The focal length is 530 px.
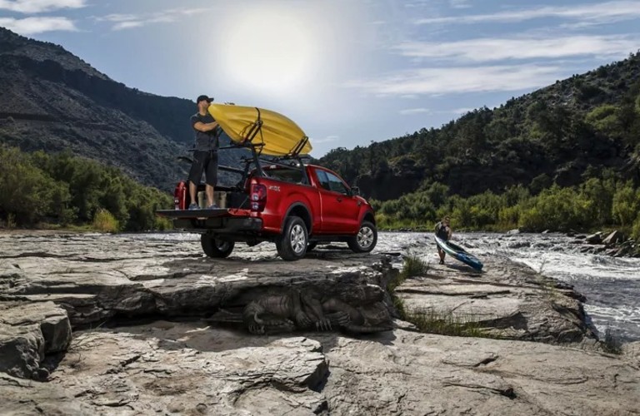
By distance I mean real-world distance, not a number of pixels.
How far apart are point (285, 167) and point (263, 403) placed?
21.3 ft

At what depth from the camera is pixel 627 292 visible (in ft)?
55.6

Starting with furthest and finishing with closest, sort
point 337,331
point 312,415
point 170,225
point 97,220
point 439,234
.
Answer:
point 170,225
point 97,220
point 439,234
point 337,331
point 312,415

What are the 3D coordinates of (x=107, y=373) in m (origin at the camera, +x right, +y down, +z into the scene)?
(-1.80, 1.39, 4.49)

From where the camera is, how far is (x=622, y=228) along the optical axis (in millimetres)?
39219

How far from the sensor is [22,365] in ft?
13.5

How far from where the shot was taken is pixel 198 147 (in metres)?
8.92

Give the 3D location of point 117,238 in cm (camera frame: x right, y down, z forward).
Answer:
(-446, 67, 1170)

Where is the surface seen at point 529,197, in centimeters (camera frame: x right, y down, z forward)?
(2587, -129, 6575)

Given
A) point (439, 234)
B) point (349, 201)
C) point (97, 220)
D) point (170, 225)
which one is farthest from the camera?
point (170, 225)

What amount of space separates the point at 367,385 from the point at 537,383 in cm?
192

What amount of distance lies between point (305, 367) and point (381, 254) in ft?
21.1

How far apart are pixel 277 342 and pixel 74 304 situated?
2.27m

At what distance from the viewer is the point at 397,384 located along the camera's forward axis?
513cm

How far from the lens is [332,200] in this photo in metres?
10.4

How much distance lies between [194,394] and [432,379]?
242 cm

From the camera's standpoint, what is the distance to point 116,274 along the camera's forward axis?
692 centimetres

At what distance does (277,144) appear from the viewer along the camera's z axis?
998 centimetres

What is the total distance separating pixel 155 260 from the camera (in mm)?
8281

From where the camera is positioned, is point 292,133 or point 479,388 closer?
point 479,388

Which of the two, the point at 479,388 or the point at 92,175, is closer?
the point at 479,388

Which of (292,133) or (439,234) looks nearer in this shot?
(292,133)

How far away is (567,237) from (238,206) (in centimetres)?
3642
